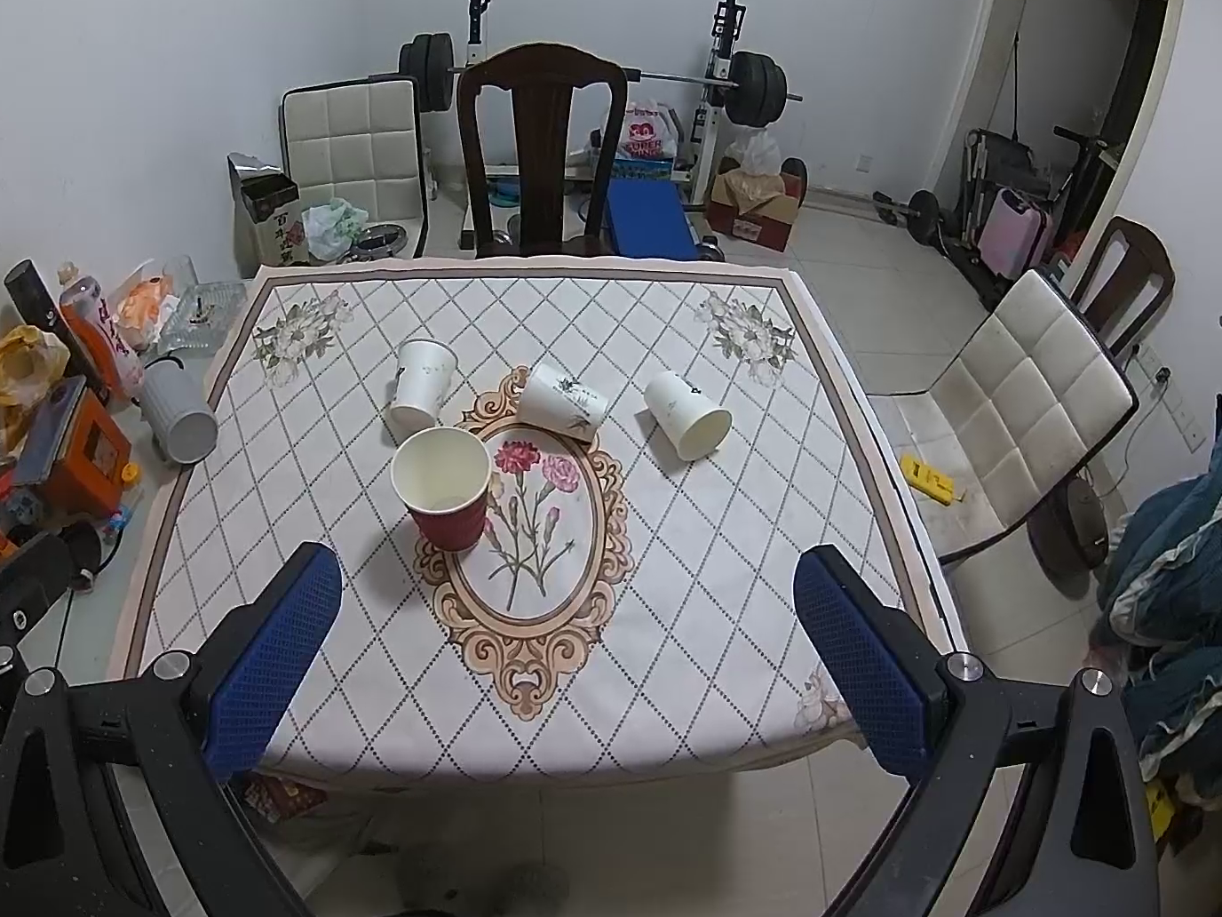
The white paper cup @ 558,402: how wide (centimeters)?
6.2 centimeters

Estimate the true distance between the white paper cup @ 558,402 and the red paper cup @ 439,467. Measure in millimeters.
162 millimeters

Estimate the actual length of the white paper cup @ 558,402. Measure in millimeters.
91 millimeters

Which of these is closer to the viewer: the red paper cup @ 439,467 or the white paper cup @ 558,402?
the red paper cup

